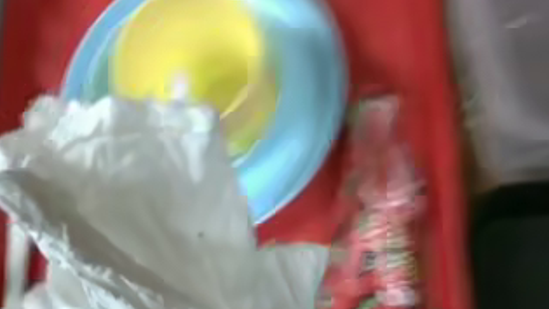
Which is further off, the yellow cup or the spot at (56, 74)? Return JSON.
Answer: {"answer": "spot at (56, 74)"}
Point to a pale blue plate. Return JSON.
Answer: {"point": [307, 70]}
Does the gap between the lens and the spot at (412, 233) exceed 40 cm? Return JSON.
Answer: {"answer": false}
Would the spot at (396, 70) be more than 20 cm from the camera in this shot? Return JSON.
Answer: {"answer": true}
